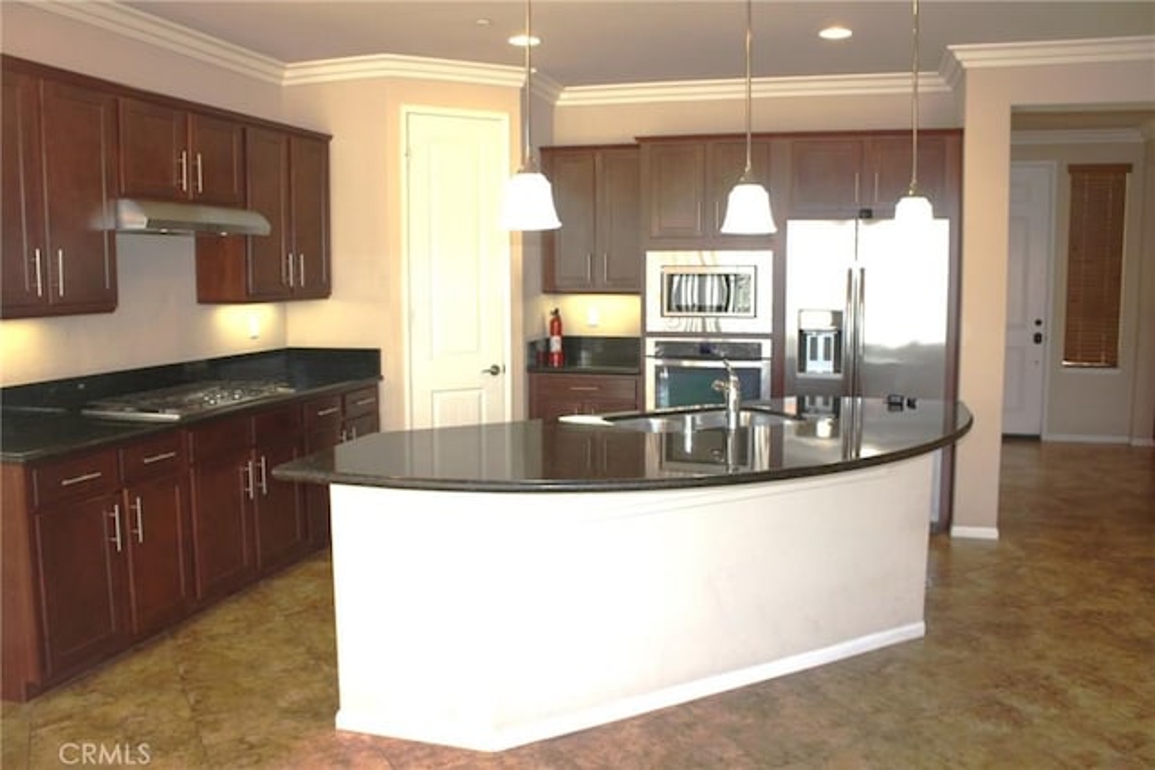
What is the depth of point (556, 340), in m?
6.664
